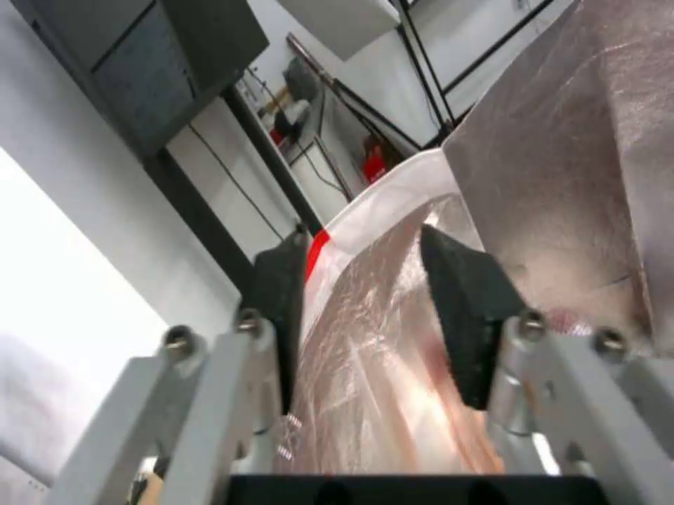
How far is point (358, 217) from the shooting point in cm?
24.2

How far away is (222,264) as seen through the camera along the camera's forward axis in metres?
0.756

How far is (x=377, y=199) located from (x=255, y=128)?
1050 mm

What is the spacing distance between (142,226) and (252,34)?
69.5 centimetres

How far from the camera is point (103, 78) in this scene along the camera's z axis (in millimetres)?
592

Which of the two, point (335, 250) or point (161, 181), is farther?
point (161, 181)

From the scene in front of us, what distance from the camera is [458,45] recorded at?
8.169 feet

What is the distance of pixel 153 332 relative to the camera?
664 millimetres

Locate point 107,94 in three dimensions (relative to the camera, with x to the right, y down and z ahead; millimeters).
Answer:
(-404, -209, 591)

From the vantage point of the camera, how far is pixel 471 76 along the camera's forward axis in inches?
100.50

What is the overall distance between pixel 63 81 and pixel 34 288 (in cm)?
30.3

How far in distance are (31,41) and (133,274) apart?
14.91 inches

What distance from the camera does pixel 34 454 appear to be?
80.2 cm

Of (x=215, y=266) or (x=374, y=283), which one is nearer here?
(x=374, y=283)

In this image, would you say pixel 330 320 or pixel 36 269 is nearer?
pixel 330 320

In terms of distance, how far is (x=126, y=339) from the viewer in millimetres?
669

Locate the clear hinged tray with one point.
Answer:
[379,365]

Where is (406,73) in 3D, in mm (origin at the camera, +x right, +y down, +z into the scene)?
(499, -993, 2507)
